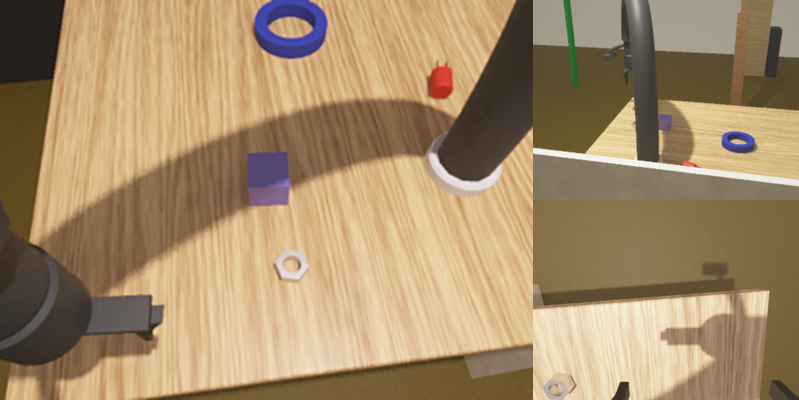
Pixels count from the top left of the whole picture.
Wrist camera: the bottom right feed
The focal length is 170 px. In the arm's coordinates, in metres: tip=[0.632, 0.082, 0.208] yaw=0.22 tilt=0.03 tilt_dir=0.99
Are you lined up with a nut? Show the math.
Nut: at (558, 391)
Going straight down, the gripper lands at: (678, 326)
Error right in the image: about -0.177 m
Error up in the image: about -0.096 m
Image right, in the arm's axes = (cos(yaw), sin(yaw)) = (cos(0.22), sin(0.22)) = (0.976, 0.218)
Image up, in the arm's axes = (-sin(yaw), cos(yaw)) = (-0.218, 0.976)
Move = error right * image right + error up * image up = -0.177 * (0.976, 0.218) + (-0.096) * (-0.218, 0.976) = (-0.152, -0.132) m
New position = tip + move = (0.632, 0.082) + (-0.152, -0.132) = (0.480, -0.050) m
Distance to move = sqrt((-0.152)^2 + (-0.132)^2) = 0.201 m
Lined up (within 0.02 m)? 0.201 >= 0.02, so no
